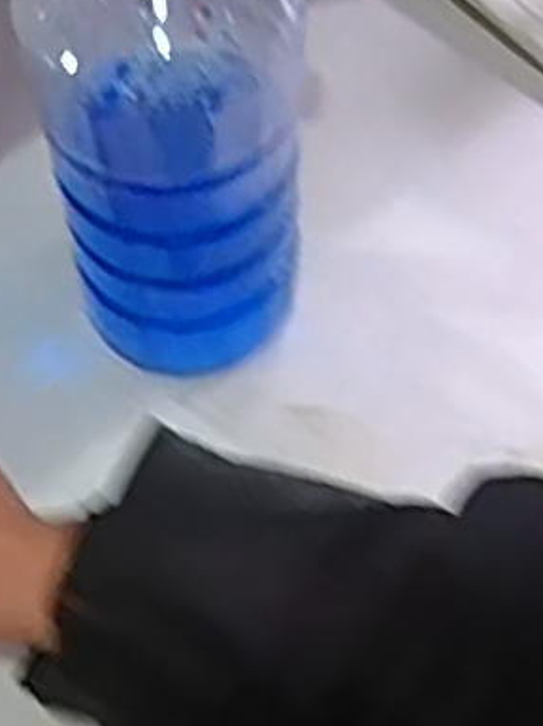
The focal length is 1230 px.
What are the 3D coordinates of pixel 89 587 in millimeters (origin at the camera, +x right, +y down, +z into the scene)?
(-58, 70, 401)

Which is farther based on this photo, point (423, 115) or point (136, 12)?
point (423, 115)

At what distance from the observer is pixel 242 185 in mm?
449

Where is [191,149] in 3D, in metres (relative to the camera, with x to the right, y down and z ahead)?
(-0.027, -0.072, 0.415)

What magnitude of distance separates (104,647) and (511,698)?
0.466 ft

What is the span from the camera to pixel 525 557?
1.221 feet

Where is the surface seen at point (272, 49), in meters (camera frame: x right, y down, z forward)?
(0.001, -0.107, 0.412)

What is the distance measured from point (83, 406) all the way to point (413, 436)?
0.15 m

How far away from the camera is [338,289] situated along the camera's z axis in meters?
0.59

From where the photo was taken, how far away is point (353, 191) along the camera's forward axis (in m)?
0.60

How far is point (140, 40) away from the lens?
39.0 centimetres

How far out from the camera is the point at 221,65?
1.304ft

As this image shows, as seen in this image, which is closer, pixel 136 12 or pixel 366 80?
pixel 136 12

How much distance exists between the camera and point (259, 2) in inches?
15.93

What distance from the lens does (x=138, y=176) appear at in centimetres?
43.0

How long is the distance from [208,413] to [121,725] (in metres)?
0.17

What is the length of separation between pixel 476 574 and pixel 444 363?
0.21 metres

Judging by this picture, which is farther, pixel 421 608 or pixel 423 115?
pixel 423 115

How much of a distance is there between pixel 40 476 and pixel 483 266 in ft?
0.75

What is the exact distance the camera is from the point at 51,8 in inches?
15.52

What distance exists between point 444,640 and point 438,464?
7.97 inches
